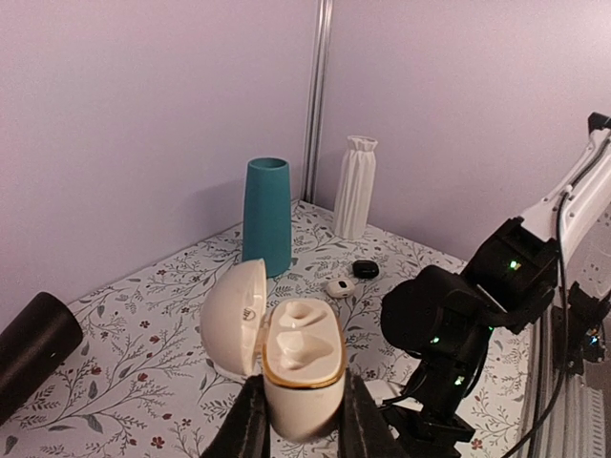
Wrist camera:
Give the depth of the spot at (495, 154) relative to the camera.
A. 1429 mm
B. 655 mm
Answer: B.
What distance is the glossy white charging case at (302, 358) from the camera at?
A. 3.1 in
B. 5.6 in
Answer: A.
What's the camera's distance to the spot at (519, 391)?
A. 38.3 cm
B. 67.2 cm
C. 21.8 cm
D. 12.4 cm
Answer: A.
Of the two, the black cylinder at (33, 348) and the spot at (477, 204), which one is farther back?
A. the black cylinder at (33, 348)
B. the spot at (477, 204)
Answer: B.
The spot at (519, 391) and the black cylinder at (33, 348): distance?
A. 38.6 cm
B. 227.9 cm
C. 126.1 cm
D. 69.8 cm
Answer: D.
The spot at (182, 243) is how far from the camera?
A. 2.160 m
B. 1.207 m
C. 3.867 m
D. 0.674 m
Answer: D.
